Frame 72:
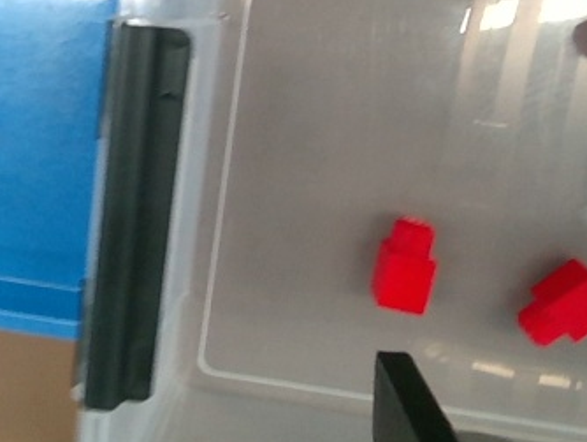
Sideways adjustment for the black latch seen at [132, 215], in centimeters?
left: 2.8

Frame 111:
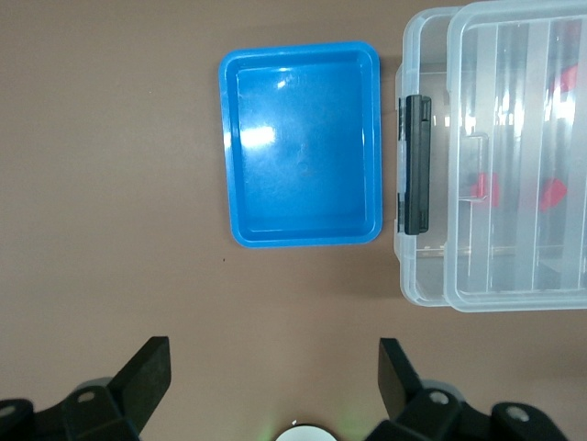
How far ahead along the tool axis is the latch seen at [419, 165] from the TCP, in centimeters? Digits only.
30.9

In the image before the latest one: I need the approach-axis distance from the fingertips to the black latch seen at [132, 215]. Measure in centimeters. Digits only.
14.4

